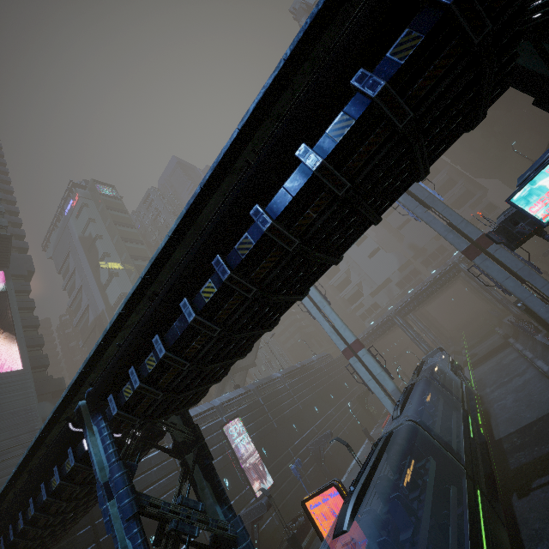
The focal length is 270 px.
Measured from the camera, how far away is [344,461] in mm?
33812

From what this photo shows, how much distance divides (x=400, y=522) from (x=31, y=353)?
41.7m

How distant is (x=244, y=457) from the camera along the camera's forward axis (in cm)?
2552

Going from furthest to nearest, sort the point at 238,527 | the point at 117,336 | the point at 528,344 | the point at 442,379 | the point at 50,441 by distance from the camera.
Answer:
the point at 528,344 → the point at 442,379 → the point at 50,441 → the point at 238,527 → the point at 117,336

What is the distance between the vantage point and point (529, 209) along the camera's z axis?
31.4 ft

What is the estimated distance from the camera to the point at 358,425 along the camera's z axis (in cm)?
4134

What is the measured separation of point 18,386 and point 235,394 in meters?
21.6

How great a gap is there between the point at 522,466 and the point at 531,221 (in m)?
13.5

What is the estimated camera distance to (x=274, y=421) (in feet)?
101

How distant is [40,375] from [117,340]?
35.5 m

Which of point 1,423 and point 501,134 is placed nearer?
point 1,423

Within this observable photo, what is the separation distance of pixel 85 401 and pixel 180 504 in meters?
4.32

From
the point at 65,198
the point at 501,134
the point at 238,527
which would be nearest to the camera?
the point at 238,527

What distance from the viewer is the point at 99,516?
16422mm

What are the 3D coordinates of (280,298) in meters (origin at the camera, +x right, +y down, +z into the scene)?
(0.13, 0.56, 6.33)

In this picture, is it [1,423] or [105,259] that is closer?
[1,423]

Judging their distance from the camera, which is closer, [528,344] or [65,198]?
[528,344]

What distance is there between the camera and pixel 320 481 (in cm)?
2917

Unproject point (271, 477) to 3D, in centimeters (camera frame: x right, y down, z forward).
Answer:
(-27, 1853, 2508)

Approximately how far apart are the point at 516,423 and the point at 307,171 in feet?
83.5

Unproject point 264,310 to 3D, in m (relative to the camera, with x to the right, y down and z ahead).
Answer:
(-0.23, 0.84, 6.51)

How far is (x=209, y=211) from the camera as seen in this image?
5914 mm

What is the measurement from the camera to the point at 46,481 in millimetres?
9727
